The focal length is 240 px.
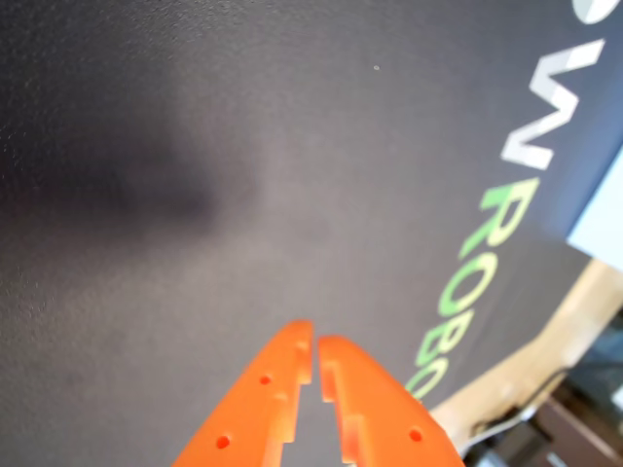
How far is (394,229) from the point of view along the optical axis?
0.299 meters

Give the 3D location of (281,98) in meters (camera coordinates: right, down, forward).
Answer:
(-0.017, -0.101, 0.179)

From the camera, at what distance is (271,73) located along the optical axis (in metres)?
0.169

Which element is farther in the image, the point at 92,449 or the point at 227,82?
the point at 92,449

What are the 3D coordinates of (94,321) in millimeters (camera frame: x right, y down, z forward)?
(-162, 68, 184)

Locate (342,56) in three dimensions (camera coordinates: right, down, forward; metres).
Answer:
(0.029, -0.138, 0.186)

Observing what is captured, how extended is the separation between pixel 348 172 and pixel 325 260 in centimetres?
9.7

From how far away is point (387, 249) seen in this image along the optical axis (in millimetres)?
309

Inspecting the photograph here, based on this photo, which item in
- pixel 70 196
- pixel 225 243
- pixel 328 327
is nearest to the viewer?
pixel 70 196

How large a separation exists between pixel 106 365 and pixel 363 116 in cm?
31.1

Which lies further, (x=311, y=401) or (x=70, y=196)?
(x=311, y=401)

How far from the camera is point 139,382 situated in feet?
0.736

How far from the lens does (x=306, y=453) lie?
1.548 feet

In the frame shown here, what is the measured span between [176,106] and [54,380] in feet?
0.772

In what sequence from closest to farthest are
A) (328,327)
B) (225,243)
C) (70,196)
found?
(70,196), (225,243), (328,327)

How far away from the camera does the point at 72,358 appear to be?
0.187 meters

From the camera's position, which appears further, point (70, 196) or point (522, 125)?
point (522, 125)

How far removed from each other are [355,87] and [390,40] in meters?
0.048

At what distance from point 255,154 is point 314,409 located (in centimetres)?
43.7

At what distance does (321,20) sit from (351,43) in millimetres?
29

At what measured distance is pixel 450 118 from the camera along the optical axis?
26.4 centimetres

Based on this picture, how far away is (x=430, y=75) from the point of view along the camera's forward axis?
230 millimetres

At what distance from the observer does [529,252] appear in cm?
51.6
